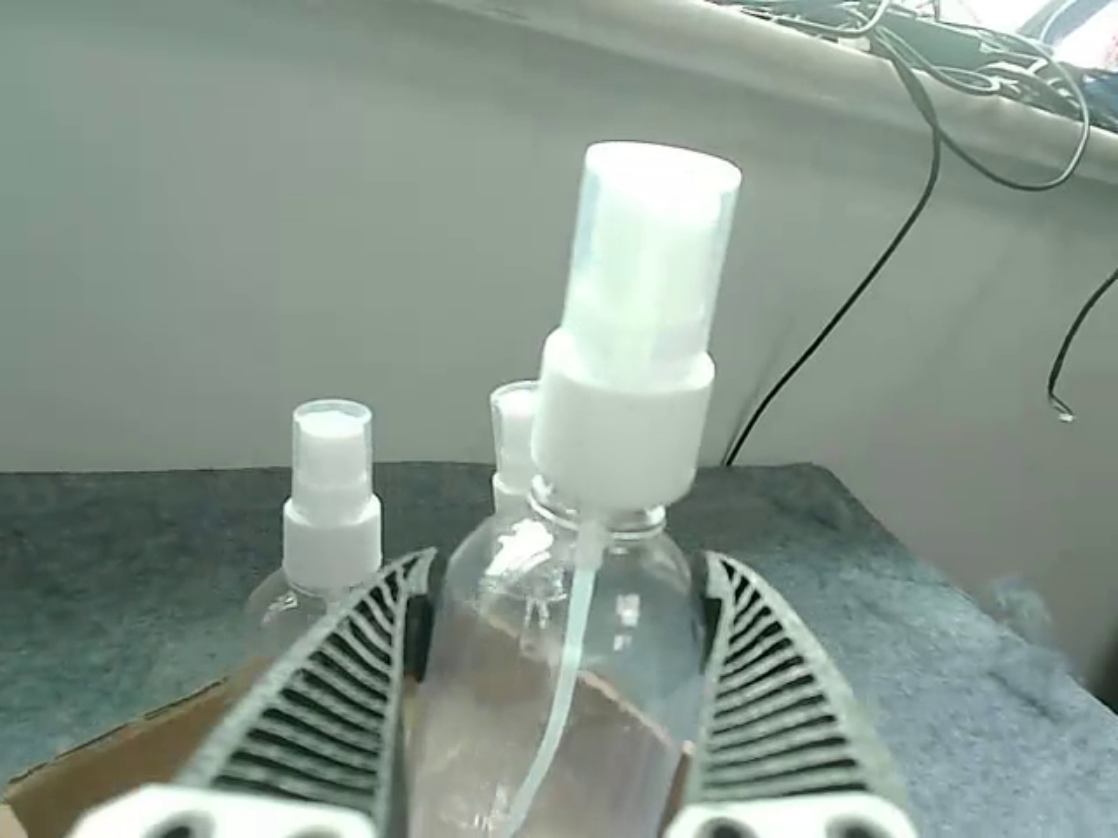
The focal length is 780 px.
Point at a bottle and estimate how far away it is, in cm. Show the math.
Position in the image: (332, 510)
Edge pixels: (283, 530), (381, 554)
Apparent size = √((381 - 283)² + (554 - 530)²) = 101 px
Actual size ≈ 2.3 cm
Distance from the camera = focal length × actual size / apparent size = 780 × 2.3 / 101 = 17.8 cm
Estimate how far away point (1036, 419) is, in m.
0.622
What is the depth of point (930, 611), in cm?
43.7
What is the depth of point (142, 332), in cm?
37.1
